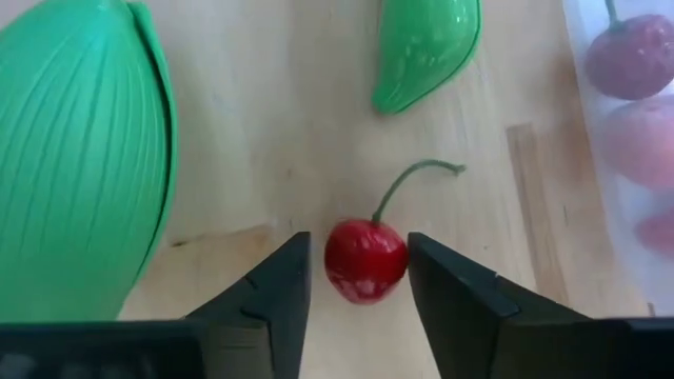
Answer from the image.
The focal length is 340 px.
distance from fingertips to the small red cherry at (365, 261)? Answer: 7 millimetres
